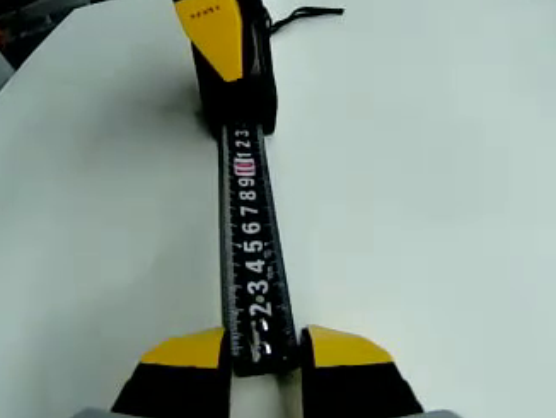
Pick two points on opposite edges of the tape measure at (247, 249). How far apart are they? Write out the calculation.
Actual size ~ 2.4 cm
Endpoints: (222, 254), (279, 245)
Size in the image = sqrt((279 - 222)**2 + (254 - 245)**2) = 58 px
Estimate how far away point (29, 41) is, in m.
1.256
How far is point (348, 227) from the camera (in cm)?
16.9
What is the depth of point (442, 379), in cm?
10.8
